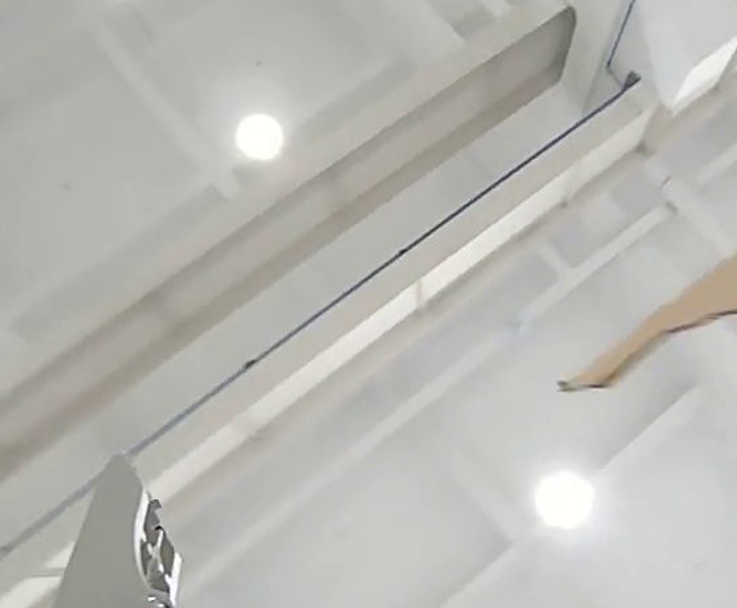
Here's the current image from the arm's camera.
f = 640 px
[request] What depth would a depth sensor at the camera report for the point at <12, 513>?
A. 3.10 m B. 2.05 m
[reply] A.
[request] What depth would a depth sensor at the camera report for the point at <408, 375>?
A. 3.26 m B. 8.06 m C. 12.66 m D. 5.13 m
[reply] A.
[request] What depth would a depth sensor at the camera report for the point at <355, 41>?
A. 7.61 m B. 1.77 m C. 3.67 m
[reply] C.
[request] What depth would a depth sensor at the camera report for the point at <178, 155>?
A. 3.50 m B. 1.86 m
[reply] A.
